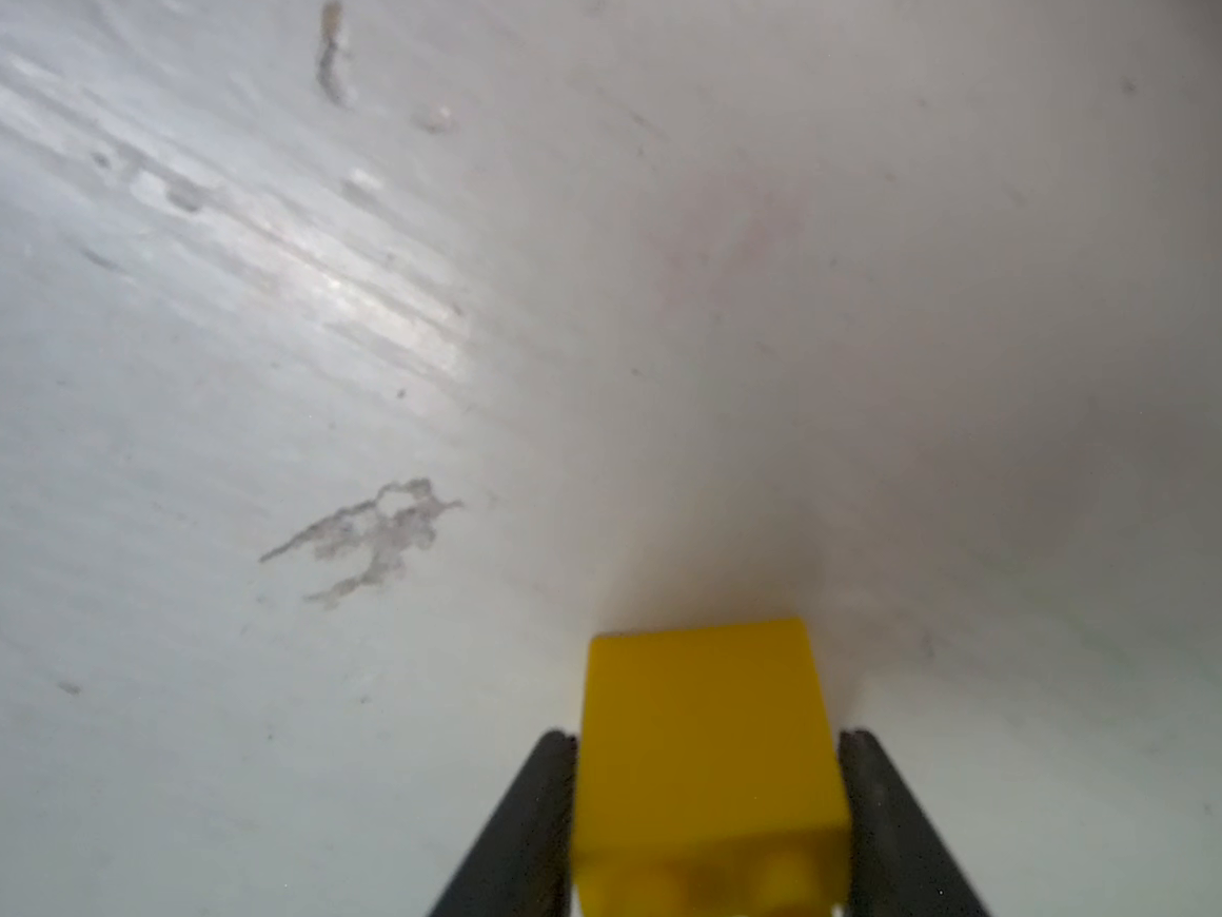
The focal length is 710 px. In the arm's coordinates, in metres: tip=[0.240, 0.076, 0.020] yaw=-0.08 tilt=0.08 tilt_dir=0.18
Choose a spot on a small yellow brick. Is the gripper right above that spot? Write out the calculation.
Small yellow brick: pixel (697, 693)
Spot straight below the gripper: (703, 767)
Error right in the picture ~ 0.000 m
Error up in the picture ~ 0.010 m
Picture right, in the arm's axes = (cos(yaw), sin(yaw)) = (cos(-0.08), sin(-0.08)) = (0.997, -0.080)
Picture up, in the arm's axes = (-sin(yaw), cos(yaw)) = (0.080, 0.997)
Move = error right * picture right + error up * picture up = 0.000 * (0.997, -0.080) + 0.010 * (0.080, 0.997) = (0.001, 0.010) m
Target = tip + move = (0.240, 0.076) + (0.001, 0.010) = (0.241, 0.086) m
Length of the move = sqrt(0.001**2 + 0.010**2) = 0.010 m
Lined up (within 0.02 m)? 0.010 < 0.02, so yes
